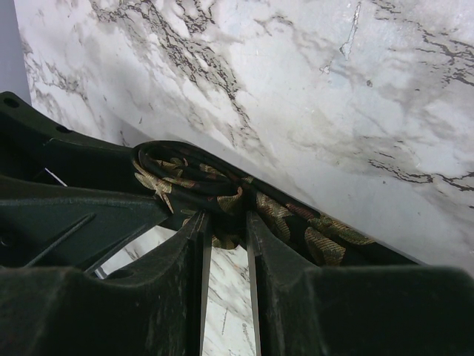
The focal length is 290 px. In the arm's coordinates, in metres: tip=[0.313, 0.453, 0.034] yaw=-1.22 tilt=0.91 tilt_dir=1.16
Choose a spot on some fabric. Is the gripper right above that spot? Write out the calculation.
Fabric: pixel (193, 181)
Spot straight below the gripper: (227, 218)
Error right in the image ≈ -0.013 m
Error up in the image ≈ 0.020 m
Image right, in the arm's axes = (cos(yaw), sin(yaw)) = (cos(-1.22), sin(-1.22)) = (0.344, -0.939)
Image up, in the arm's axes = (-sin(yaw), cos(yaw)) = (0.939, 0.344)
Move = error right × image right + error up × image up = -0.013 × (0.344, -0.939) + 0.020 × (0.939, 0.344) = (0.014, 0.019) m
Goal = tip + move = (0.313, 0.453) + (0.014, 0.019) = (0.327, 0.472) m
Distance to move = √(0.014² + 0.019²) = 0.024 m
Lined up (within 0.02 m)? 0.024 ≥ 0.02, so no
